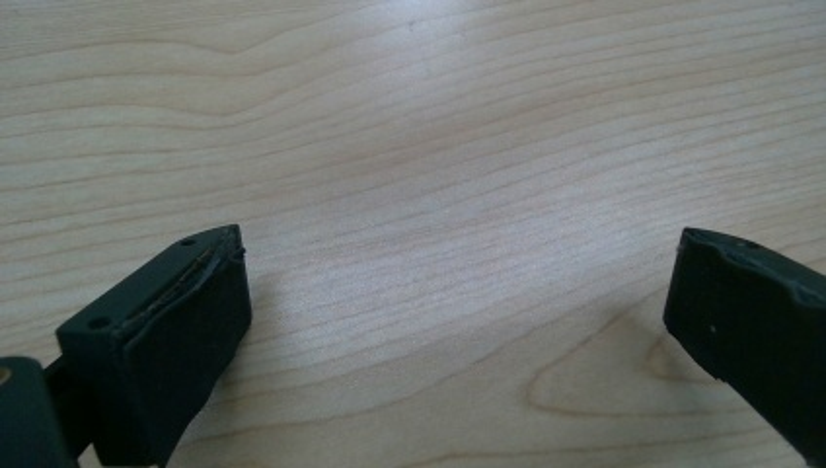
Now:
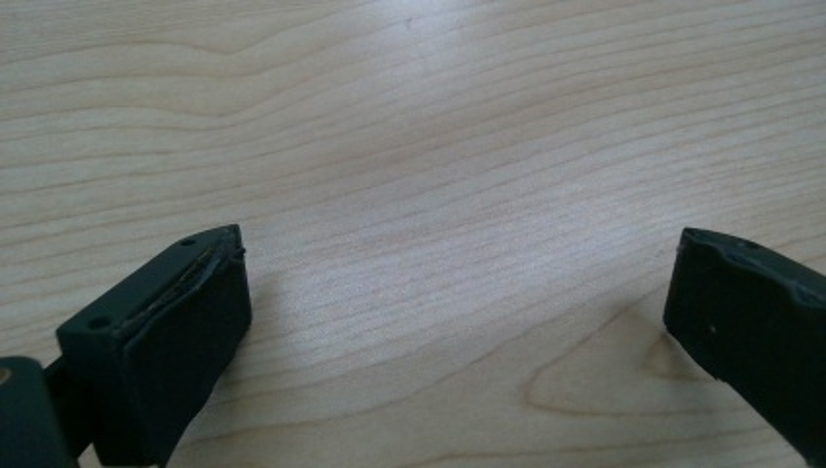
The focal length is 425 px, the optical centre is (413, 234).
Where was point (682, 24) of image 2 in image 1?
[681, 31]
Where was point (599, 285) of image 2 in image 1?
[599, 288]
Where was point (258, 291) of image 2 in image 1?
[259, 291]
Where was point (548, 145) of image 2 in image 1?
[549, 148]
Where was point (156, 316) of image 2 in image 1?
on the gripper
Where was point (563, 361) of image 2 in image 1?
[564, 362]
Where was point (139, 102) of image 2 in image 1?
[142, 100]
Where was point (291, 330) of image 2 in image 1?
[293, 330]
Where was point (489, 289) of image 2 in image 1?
[491, 290]
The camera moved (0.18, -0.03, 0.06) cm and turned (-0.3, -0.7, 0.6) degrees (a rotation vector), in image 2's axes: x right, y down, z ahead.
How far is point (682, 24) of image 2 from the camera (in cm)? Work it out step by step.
In image 1: (681, 31)
Lens distortion: small
With the camera's turn undone = (681, 31) rotated by (0.3, 0.7, -0.6) degrees = (687, 24)
Parallax in x = 687 - 682 = 5 px, too small to triangulate
Depth by eye ≈ 13.8 cm
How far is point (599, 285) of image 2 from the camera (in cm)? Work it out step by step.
In image 1: (599, 288)
Lens distortion: small
With the camera's turn undone = (599, 288) rotated by (0.3, 0.7, -0.6) degrees = (606, 284)
Parallax in x = 606 - 599 = 7 px, too small to triangulate
Depth by eye ≈ 10.0 cm
